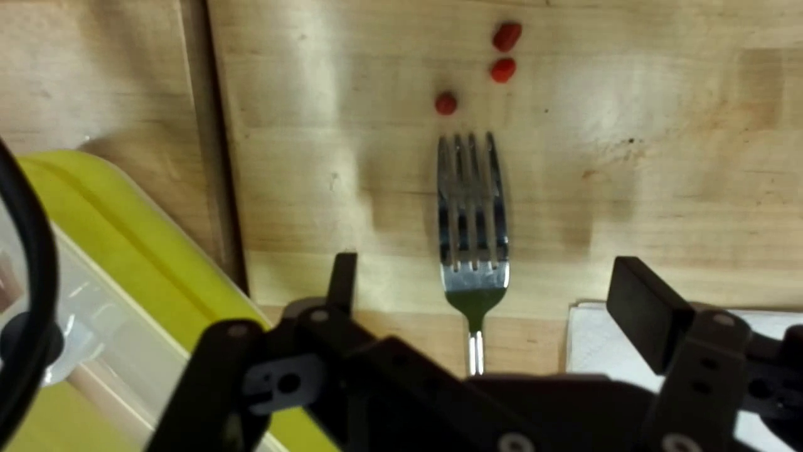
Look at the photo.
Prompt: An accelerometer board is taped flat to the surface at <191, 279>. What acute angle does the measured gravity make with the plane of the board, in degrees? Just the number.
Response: 1

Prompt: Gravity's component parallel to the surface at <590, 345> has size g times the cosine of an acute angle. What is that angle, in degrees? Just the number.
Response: 89

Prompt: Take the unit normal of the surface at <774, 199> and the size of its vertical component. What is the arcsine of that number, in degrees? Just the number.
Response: 90

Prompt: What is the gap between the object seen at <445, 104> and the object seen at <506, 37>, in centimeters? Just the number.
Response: 2

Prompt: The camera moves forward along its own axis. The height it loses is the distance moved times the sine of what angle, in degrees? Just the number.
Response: 68

